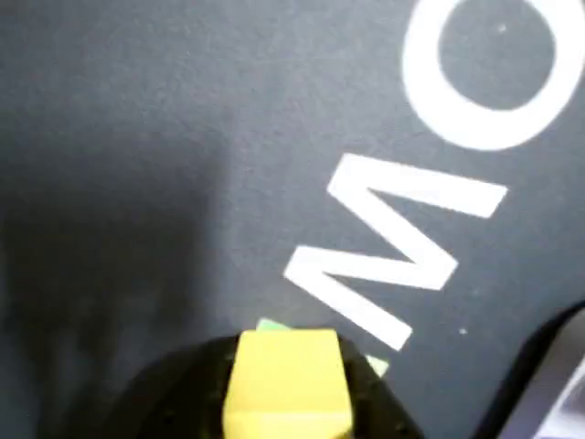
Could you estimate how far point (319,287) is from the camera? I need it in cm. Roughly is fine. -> Roughly 9cm from the viewpoint.
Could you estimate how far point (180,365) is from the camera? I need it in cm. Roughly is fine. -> Roughly 9cm from the viewpoint.
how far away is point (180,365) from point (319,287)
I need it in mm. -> Roughly 48mm in a straight line.
